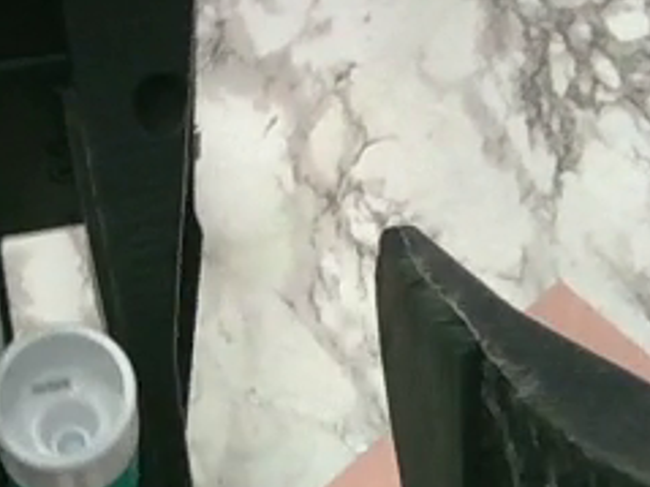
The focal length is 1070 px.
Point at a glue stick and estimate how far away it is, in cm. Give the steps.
Location: (61, 390)
Edges: (6, 469), (136, 464)
Size in the image = √((136 - 6)² + (469 - 464)²) = 130 px
Real size ≈ 1.7 cm
Depth = focal length · real size / size in the image = 1070 · 1.7 / 130 = 14.0 cm
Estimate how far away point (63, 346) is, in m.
0.140
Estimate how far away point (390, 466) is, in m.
0.463
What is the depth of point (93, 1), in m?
0.149
